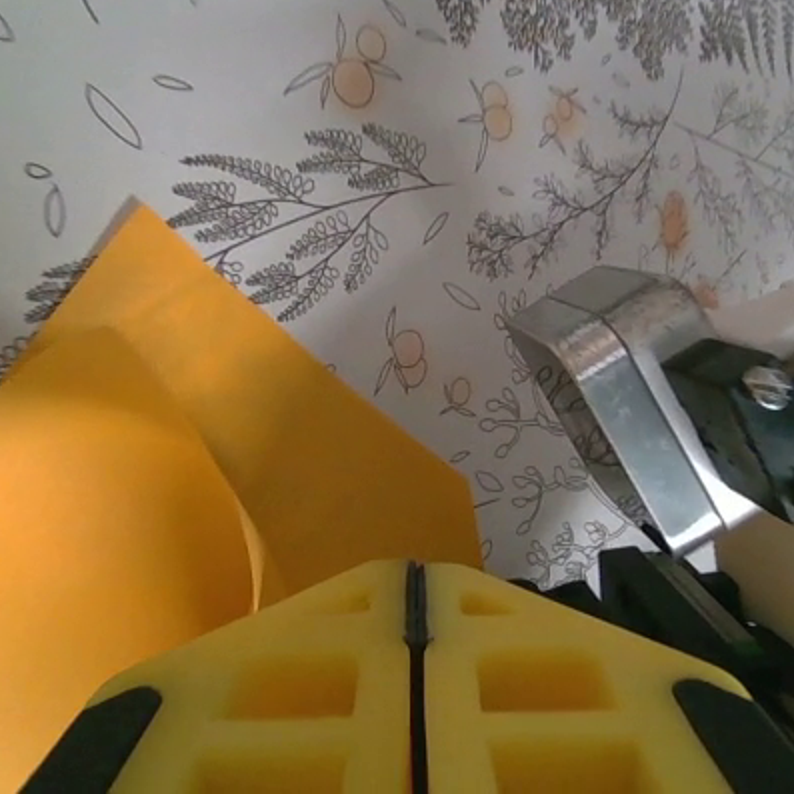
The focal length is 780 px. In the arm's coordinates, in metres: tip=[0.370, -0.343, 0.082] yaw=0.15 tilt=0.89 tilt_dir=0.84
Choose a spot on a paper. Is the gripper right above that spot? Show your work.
Paper: pixel (55, 515)
Going straight down, the gripper lands at: (175, 527)
Offset right in the image: about -0.020 m
Offset up in the image: about 0.005 m
Image right, in the arm's axes = (cos(yaw), sin(yaw)) = (cos(0.15), sin(0.15)) = (0.989, 0.149)
Image up, in the arm's axes = (-sin(yaw), cos(yaw)) = (-0.149, 0.989)
Move = offset right * image right + offset up * image up = -0.020 * (0.989, 0.149) + 0.005 * (-0.149, 0.989) = (-0.021, 0.002) m
New position = tip + move = (0.370, -0.343) + (-0.021, 0.002) = (0.349, -0.341) m
Distance to move = sqrt((-0.021)^2 + 0.002^2) = 0.021 m
Lined up (within 0.02 m)? 0.021 >= 0.02, so no
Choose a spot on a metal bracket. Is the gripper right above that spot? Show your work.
Metal bracket: pixel (635, 415)
Going straight down, the gripper lands at: (175, 527)
Offset right in the image: about 0.038 m
Offset up in the image: about 0.020 m
Image right, in the arm's axes = (cos(yaw), sin(yaw)) = (cos(0.15), sin(0.15)) = (0.989, 0.149)
Image up, in the arm's axes = (-sin(yaw), cos(yaw)) = (-0.149, 0.989)
Move = offset right * image right + offset up * image up = 0.038 * (0.989, 0.149) + 0.020 * (-0.149, 0.989) = (0.035, 0.025) m
New position = tip + move = (0.370, -0.343) + (0.035, 0.025) = (0.405, -0.318) m
Distance to move = sqrt(0.035^2 + 0.025^2) = 0.043 m
Lined up (within 0.02 m)? 0.043 >= 0.02, so no
